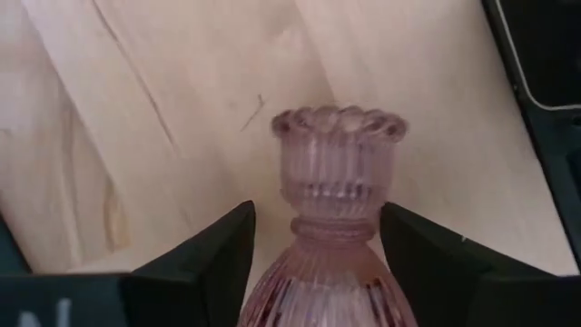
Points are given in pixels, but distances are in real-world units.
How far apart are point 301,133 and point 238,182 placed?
0.099ft

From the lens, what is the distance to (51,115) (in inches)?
4.21

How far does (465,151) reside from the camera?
0.329 feet

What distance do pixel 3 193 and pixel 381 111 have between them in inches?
5.78

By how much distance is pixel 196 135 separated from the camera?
4.14 inches

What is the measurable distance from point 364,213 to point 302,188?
0.022 metres

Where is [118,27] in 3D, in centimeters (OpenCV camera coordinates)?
(-6.1, -4.8, 10.1)

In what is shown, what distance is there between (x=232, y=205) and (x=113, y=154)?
0.048m

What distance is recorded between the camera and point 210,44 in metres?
0.100

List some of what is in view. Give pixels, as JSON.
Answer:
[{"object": "pink glass cup", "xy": [335, 196]}]

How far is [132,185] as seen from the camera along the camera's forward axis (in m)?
0.110

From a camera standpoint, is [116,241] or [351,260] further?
[116,241]

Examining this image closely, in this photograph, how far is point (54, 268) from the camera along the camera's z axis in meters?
0.115

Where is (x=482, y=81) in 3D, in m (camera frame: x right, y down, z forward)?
(0.063, -0.028, 0.096)

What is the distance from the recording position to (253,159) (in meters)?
0.107

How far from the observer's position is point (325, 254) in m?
0.092
